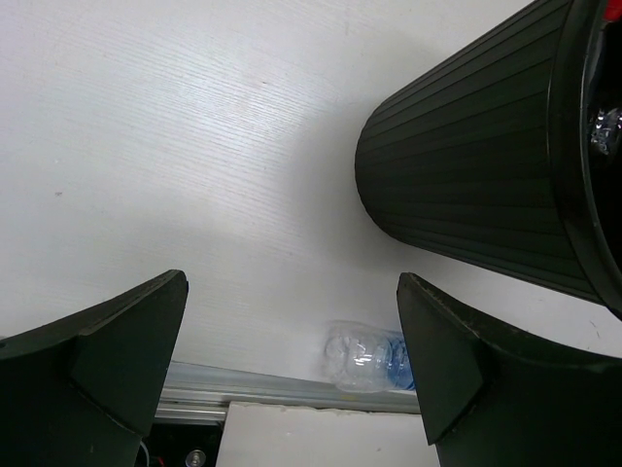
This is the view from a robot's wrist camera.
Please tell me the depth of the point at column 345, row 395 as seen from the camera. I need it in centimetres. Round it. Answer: 44
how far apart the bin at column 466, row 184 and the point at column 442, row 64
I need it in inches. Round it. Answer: 5
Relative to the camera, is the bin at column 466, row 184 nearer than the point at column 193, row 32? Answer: Yes.
